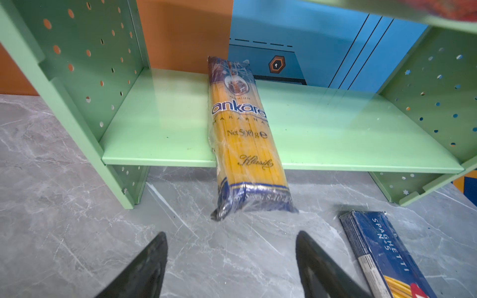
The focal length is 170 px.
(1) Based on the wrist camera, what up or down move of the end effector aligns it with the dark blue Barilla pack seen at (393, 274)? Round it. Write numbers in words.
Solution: down: six inches
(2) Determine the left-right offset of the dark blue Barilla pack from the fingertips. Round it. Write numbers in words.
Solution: right: eight inches
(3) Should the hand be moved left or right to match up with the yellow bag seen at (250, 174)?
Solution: right
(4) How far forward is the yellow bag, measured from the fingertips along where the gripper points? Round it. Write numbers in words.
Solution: two inches
